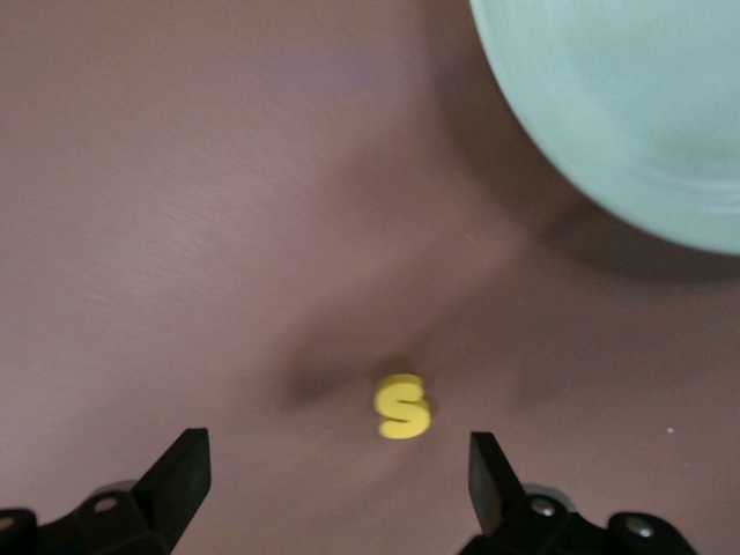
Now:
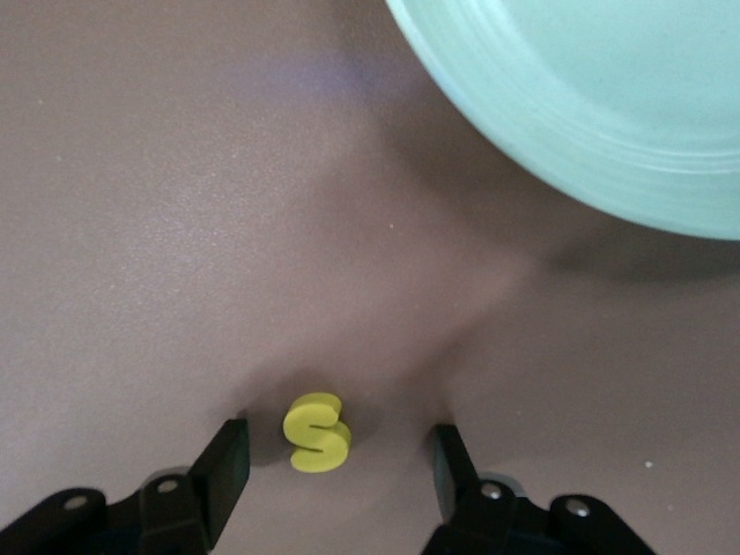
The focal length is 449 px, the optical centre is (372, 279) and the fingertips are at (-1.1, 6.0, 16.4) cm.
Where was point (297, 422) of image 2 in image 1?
[387, 398]
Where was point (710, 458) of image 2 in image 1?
[720, 425]
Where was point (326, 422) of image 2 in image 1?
[412, 397]
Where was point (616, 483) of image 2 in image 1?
[643, 447]
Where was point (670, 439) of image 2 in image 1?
[687, 411]
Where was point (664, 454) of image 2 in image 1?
[682, 424]
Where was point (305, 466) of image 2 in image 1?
[392, 434]
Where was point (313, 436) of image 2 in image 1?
[400, 409]
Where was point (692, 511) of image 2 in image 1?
[704, 469]
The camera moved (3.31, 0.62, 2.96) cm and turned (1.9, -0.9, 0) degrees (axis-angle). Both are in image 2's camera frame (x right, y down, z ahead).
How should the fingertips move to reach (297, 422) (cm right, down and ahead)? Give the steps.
In image 1: (387, 398)
Lens distortion: small
Without the rotation = (387, 398) rotated by (-1.9, 0.9, 0) degrees = (394, 414)
Disparity in x = 394 - 297 = 97 px
Pixels from centre = 394 - 372 = 22 px
Depth = (focal length * move right - pixels from centre * move ahead) / disparity = (449 * 3.31 - 22 * 2.96) / 97 = (1486.19 - 65.12) / 97 = 1421.07 / 97 = 14.7 cm
Right of the camera = (x - centre x) * depth / focal length = (297 - 372) * 14.7 / 449 = -2.5 cm
Down from the camera = (y - centre y) * depth / focal length = (422 - 279) * 14.7 / 449 = 4.7 cm
Offset = (right, down, depth) - fingertips = (-2.5, 4.7, 14.7) - (-1.1, 6.0, 16.4) = (-1.4, -1.3, -1.7) cm
Would the fingertips close on that exact spot? maybe
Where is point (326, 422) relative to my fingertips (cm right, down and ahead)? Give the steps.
In image 1: (412, 397)
Lens distortion: small
Without the rotation = (412, 397) rotated by (-1.9, 0.9, 0) degrees = (420, 413)
Disparity in x = 420 - 326 = 94 px
Pixels from centre = 420 - 372 = 48 px
Depth = (focal length * move right - pixels from centre * move ahead) / disparity = (449 * 3.31 - 48 * 2.96) / 94 = (1486.19 - 142.08) / 94 = 1344.11 / 94 = 14.3 cm
Right of the camera = (x - centre x) * depth / focal length = (326 - 372) * 14.3 / 449 = -1.5 cm
Down from the camera = (y - centre y) * depth / focal length = (422 - 279) * 14.3 / 449 = 4.6 cm
Offset = (right, down, depth) - fingertips = (-1.5, 4.6, 14.3) - (-1.1, 6.0, 16.4) = (-0.4, -1.4, -2.1) cm
Would the fingertips close on that exact spot? maybe
